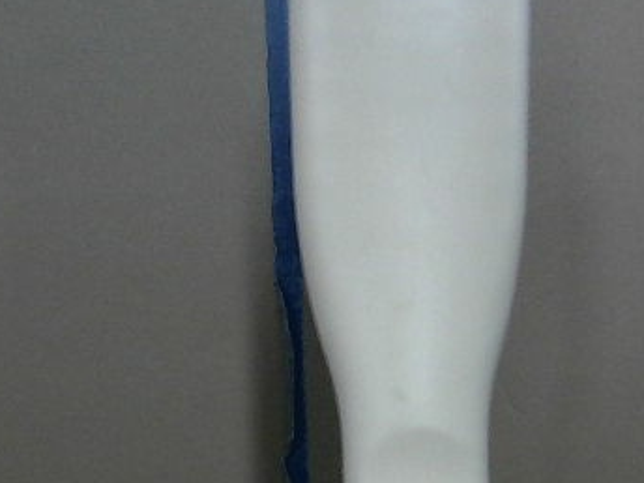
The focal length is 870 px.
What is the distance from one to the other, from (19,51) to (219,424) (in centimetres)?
15.0

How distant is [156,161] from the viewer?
0.311 meters

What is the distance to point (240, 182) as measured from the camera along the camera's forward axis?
31.0 cm

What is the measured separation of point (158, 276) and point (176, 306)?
0.50 inches

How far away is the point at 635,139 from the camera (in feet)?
1.008

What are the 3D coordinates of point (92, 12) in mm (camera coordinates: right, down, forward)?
(-80, -80, 311)

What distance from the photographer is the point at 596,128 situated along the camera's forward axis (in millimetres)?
308

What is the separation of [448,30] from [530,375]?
0.180m

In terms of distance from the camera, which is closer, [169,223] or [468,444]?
[468,444]

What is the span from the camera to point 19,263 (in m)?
0.311

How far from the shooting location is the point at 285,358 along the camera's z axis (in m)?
0.310

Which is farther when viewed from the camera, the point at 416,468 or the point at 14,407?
the point at 14,407

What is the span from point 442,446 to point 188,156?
0.617ft

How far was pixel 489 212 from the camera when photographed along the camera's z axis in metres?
0.157

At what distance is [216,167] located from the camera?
310mm

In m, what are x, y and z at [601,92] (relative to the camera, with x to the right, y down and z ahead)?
(0.098, -0.052, 0.308)

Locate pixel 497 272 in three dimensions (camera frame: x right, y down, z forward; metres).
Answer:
(0.032, 0.006, 0.157)

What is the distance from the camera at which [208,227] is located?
31.0 centimetres

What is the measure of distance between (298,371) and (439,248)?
0.544 feet

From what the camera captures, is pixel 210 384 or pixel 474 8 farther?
pixel 210 384
